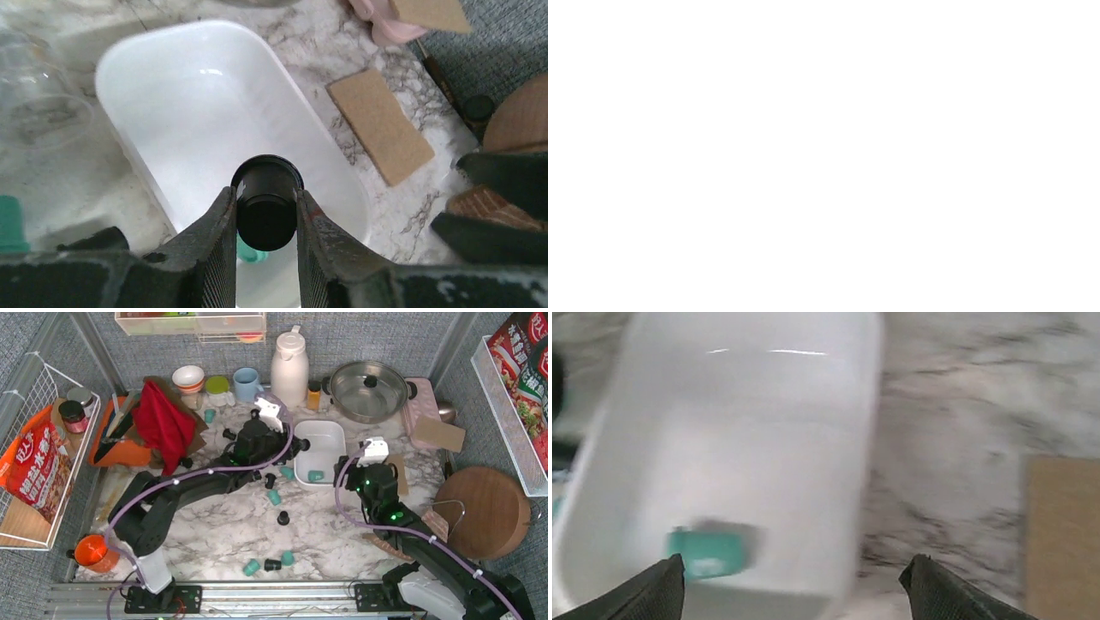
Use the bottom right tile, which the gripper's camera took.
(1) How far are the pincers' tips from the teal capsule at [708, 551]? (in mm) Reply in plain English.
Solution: The teal capsule at [708, 551] sits 141 mm from the gripper's fingertips.
